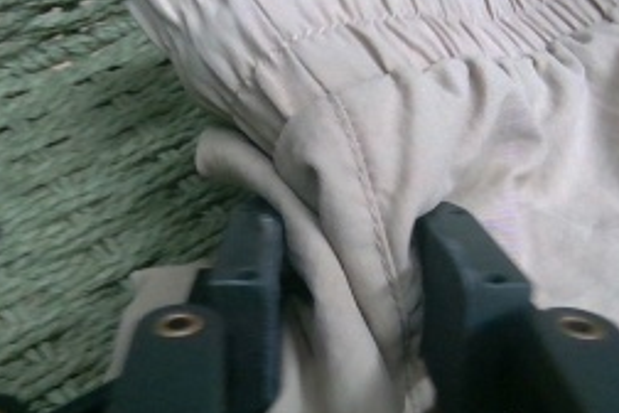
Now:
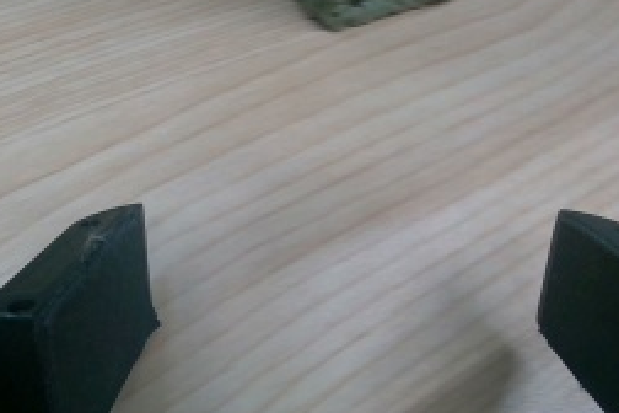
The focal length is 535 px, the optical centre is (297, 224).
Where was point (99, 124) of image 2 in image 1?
out of view
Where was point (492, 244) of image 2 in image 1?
out of view
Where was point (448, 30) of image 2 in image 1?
out of view
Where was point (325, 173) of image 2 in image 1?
out of view
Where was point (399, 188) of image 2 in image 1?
out of view
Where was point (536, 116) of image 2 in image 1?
out of view
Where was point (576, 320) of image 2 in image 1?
on the gripper
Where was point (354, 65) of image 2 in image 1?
out of view
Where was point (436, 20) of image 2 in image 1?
out of view
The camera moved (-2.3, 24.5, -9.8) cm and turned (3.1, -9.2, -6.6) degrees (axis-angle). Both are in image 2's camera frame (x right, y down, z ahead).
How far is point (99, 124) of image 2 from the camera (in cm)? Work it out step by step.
In image 1: out of view, so can't triangulate
Estimated depth ~ 12.4 cm
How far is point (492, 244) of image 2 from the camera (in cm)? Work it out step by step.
In image 1: out of view, so can't triangulate
Estimated depth ~ 11.9 cm
